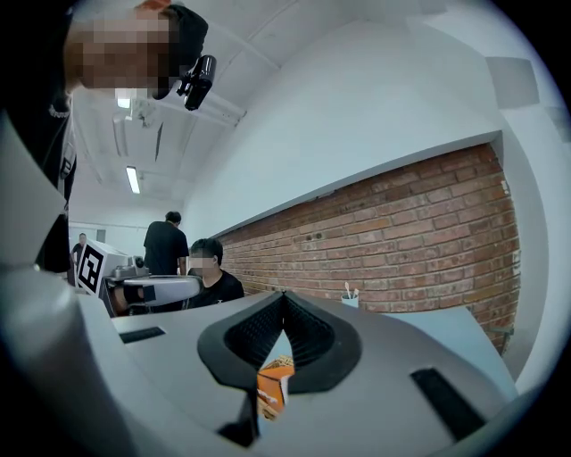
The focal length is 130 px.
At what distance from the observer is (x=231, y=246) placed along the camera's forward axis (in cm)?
154.5

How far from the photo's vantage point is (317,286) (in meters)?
0.78

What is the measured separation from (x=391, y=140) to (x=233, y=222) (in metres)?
1.30

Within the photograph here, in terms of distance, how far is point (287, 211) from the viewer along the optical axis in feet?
3.19

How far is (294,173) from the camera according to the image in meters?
0.77

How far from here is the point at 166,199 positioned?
12.065 ft

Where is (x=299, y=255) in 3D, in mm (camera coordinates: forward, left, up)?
(881, -91, -182)

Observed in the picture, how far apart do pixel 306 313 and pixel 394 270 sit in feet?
2.21

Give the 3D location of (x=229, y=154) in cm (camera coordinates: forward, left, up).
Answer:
(147.7, 68.8, 90.5)

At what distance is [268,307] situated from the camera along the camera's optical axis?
81mm

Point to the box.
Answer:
(272, 379)

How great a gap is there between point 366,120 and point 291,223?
0.74 metres

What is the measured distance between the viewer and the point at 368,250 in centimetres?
60.3

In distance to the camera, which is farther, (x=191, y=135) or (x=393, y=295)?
(x=191, y=135)

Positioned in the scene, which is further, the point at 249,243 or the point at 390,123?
the point at 249,243

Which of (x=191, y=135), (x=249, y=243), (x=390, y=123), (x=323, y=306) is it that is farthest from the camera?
(x=191, y=135)

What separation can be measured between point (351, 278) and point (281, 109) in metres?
1.32

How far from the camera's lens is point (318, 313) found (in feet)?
0.22
